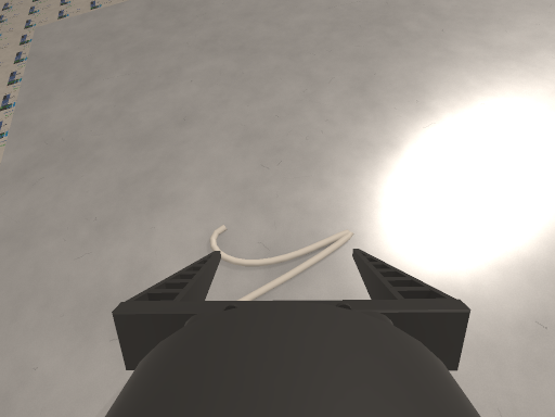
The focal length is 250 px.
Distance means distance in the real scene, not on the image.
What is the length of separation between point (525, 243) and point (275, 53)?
363 mm

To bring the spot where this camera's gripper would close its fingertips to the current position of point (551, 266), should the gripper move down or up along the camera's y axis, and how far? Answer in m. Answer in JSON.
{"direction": "down", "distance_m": 0.019}

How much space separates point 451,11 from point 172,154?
0.45 meters

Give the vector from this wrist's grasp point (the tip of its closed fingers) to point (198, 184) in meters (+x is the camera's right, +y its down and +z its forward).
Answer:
(-0.088, -0.051, 0.125)

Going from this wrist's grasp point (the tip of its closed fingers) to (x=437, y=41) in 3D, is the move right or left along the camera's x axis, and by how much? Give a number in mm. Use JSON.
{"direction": "right", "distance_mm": 211}

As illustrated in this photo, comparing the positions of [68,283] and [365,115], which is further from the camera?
[365,115]

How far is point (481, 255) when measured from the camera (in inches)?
7.90

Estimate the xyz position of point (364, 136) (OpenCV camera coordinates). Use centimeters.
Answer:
(9.5, -7.8, 27.3)

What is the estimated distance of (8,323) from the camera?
214mm

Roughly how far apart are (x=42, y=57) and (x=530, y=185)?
2.326 feet

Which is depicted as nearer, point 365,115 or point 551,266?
point 551,266

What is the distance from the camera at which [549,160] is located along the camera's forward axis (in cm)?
23.6

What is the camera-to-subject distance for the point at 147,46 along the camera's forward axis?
41.6 cm

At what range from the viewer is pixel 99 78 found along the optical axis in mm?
384

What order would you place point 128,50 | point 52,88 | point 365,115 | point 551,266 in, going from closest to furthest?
point 551,266
point 365,115
point 52,88
point 128,50

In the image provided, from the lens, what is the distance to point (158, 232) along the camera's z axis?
242 millimetres

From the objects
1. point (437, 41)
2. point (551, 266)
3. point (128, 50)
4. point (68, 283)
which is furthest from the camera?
point (128, 50)

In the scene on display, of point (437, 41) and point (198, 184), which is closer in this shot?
point (198, 184)

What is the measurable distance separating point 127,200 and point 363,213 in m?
0.24

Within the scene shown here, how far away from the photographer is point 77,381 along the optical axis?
18.7 centimetres

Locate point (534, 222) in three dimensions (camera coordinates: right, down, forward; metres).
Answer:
(0.214, 0.011, 0.209)

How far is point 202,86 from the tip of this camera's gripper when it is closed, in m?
0.30

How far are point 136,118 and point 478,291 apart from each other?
40.5cm

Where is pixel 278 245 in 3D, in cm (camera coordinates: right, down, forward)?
(0.0, 3.3, 22.3)

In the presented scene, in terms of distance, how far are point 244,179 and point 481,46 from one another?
0.35m

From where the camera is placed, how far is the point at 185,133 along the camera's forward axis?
30.5 centimetres

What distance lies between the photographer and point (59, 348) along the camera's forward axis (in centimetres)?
20.0
